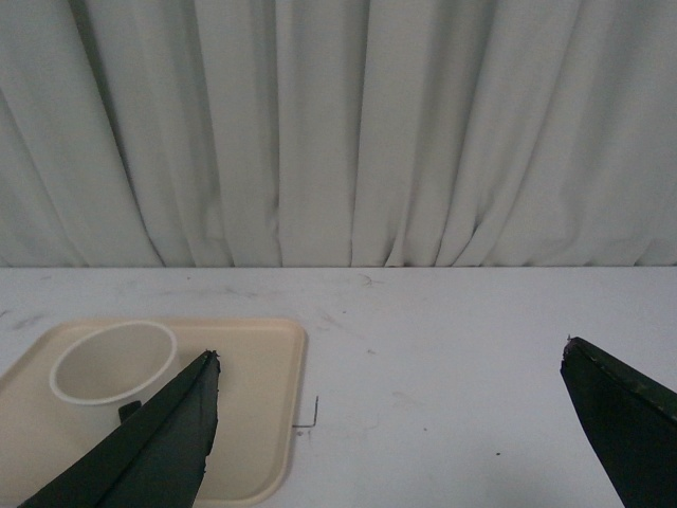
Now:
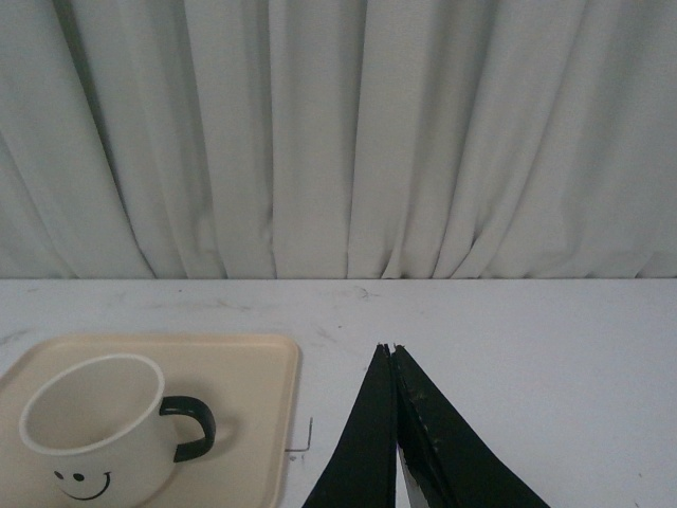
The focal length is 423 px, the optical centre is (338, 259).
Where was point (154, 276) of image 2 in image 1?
[163, 265]
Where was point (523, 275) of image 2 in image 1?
[523, 263]
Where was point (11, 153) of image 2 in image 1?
[27, 144]
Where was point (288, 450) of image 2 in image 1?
[295, 426]
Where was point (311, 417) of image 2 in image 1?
[317, 396]
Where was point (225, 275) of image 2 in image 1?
[232, 263]
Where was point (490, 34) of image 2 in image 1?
[489, 25]
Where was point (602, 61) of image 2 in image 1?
[599, 52]
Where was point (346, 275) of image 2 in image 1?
[350, 263]
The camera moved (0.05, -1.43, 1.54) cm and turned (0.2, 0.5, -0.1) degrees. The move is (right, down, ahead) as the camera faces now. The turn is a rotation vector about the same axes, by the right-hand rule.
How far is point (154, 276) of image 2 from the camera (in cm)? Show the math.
Same point in image 1: (163, 265)
Lens distortion: small
Corrected for the turn = (163, 265) rotated by (-0.2, -0.5, 0.1) degrees = (159, 266)
Parallax in y = 266 - 276 = -10 px
Pixels from centre = 266 - 259 = 7 px
Depth = (focal length * move down - pixels from centre * move ahead) / parallax = (423 * (-1.43) - 7 * 1.54) / (-10) = (-604.89 - 10.78) / (-10) = -615.67 / (-10) = 61.6 cm
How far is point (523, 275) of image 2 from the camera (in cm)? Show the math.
Same point in image 1: (523, 263)
Lens distortion: small
Corrected for the turn = (523, 263) rotated by (-0.2, -0.5, 0.1) degrees = (519, 265)
Parallax in y = 265 - 275 = -10 px
Pixels from centre = 265 - 259 = 6 px
Depth = (focal length * move down - pixels from centre * move ahead) / parallax = (423 * (-1.43) - 6 * 1.54) / (-10) = (-604.89 - 9.24) / (-10) = -614.13 / (-10) = 61.4 cm
